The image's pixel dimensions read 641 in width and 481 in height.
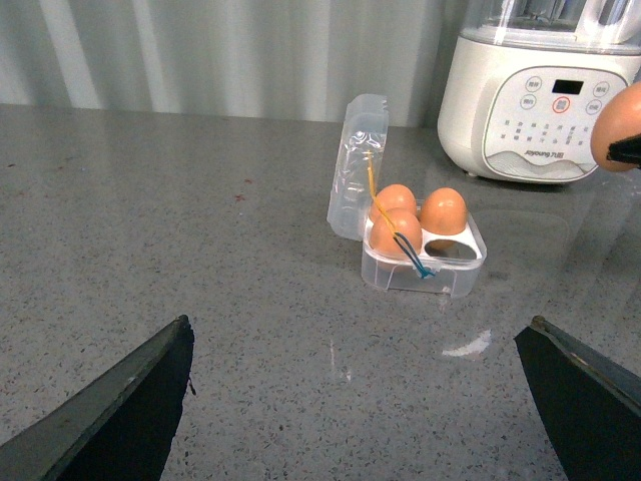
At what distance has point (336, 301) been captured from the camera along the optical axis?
1.038ft

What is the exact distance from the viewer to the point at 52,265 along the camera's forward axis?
33.9cm

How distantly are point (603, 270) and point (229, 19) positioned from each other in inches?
25.83

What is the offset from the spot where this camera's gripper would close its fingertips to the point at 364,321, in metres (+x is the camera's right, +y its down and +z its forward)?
(0.024, 0.034, 0.198)

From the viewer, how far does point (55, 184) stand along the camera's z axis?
0.47 meters

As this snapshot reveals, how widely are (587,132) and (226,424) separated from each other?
498 mm

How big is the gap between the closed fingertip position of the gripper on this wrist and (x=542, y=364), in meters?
0.04

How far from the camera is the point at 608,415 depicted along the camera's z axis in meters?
0.07

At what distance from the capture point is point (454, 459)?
0.699 feet

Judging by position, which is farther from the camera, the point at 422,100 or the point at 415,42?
the point at 422,100

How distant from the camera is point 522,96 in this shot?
456 mm

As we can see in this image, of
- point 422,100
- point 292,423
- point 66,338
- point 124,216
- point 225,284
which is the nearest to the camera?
point 292,423

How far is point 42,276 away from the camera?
32.6cm

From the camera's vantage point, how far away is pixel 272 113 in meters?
0.75

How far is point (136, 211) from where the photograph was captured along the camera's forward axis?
42.5cm

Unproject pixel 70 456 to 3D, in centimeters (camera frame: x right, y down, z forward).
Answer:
(-3.7, 3.1, 5.8)

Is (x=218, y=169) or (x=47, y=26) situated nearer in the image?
(x=218, y=169)

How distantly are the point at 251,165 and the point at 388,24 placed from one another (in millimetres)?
355

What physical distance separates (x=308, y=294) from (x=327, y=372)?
0.259 feet

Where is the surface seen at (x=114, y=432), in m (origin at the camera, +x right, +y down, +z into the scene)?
(-0.035, 0.032, 0.067)

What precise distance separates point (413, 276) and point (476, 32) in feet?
1.21

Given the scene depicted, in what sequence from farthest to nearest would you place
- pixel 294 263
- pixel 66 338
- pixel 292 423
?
pixel 294 263 → pixel 66 338 → pixel 292 423

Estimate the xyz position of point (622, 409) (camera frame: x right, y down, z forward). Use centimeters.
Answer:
(5.4, 2.9, 7.1)

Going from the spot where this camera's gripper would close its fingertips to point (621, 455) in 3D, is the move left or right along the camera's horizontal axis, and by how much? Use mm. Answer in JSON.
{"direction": "right", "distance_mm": 46}

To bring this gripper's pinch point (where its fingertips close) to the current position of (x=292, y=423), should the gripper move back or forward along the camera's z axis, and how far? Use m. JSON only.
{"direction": "forward", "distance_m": 0.125}

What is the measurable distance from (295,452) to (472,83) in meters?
0.46

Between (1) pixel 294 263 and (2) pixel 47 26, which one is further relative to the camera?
(2) pixel 47 26
